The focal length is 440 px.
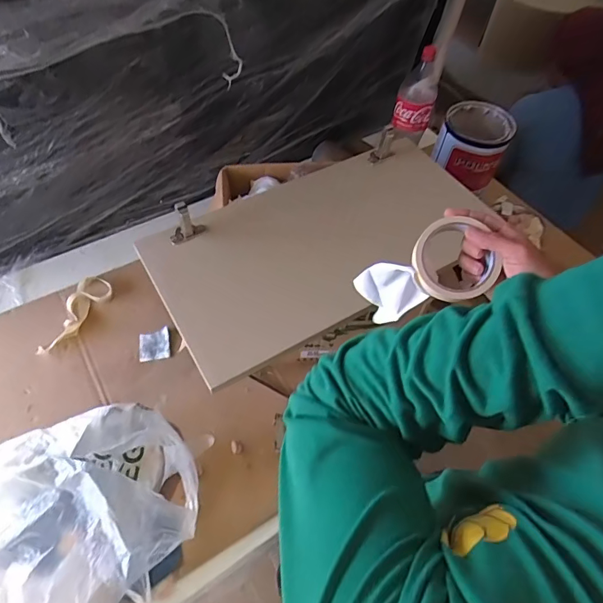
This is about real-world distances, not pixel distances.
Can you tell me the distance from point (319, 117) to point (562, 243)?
71.3 centimetres

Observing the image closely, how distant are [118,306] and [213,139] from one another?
0.430m

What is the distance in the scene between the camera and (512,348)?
230 millimetres

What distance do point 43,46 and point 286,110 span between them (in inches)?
21.06

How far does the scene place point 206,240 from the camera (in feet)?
2.557

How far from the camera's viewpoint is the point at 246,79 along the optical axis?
91.9 centimetres

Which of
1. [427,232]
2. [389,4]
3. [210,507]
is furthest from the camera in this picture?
[389,4]

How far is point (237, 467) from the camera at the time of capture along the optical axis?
77.3 cm

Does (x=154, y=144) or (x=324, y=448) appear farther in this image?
(x=154, y=144)

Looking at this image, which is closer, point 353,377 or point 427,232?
point 353,377

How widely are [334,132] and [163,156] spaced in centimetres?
45.5

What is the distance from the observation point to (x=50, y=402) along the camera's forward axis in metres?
0.793

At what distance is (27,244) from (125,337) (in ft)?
1.130

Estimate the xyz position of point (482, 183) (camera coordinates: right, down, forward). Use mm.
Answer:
(489, -319, 1183)

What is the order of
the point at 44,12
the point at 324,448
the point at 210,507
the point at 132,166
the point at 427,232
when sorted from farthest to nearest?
the point at 132,166, the point at 210,507, the point at 44,12, the point at 427,232, the point at 324,448

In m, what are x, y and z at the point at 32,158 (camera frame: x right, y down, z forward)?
(-0.498, -0.265, 0.810)

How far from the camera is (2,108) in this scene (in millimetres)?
721

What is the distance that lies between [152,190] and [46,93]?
12.71 inches

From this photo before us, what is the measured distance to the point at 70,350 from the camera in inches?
33.64

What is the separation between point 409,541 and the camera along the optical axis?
20.6 centimetres

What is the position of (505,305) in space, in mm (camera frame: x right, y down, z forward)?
(105, 2, 226)

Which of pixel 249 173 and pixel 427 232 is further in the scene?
pixel 249 173

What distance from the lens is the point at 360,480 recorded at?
0.822ft
